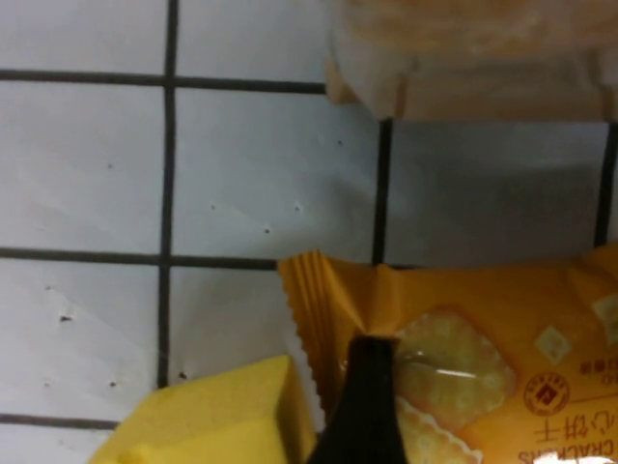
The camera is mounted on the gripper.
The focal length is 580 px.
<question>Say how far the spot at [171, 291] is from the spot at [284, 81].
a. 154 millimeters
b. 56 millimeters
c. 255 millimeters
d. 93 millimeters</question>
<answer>b</answer>
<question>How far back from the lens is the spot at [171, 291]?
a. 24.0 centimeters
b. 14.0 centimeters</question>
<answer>b</answer>
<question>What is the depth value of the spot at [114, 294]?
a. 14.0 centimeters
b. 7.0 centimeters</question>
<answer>a</answer>
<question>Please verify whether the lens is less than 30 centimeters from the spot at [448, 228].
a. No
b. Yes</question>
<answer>b</answer>
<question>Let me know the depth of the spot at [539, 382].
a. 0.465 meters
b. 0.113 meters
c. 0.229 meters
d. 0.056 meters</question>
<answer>b</answer>
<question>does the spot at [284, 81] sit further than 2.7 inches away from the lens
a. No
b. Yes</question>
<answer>b</answer>
